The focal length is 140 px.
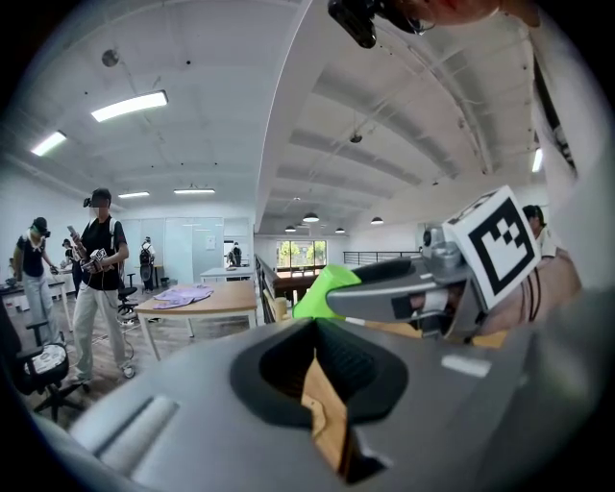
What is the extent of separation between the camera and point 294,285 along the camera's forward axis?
0.822 meters

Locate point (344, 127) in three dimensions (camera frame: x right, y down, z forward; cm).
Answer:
(71.5, -248.2, 252.8)

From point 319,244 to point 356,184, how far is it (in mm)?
3033

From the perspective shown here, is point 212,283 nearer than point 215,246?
Yes

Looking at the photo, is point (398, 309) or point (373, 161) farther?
point (373, 161)

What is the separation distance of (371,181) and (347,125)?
2.985 meters

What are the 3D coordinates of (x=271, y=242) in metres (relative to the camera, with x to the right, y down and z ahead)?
(-1.725, -0.096, 6.283)

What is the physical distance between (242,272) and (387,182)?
5.756 meters

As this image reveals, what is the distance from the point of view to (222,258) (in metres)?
4.447

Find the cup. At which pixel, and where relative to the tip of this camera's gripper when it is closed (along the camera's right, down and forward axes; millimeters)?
[322, 292], offset (5, -2, 42)

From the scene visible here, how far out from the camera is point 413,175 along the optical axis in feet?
14.131

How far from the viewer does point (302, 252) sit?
6.403 meters

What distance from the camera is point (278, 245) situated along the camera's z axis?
6.382 meters

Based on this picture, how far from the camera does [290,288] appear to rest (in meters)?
0.814

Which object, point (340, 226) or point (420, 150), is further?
point (340, 226)

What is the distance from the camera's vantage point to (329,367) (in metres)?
0.085

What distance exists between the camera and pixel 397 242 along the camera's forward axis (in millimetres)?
5836

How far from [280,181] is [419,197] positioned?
17.834 ft
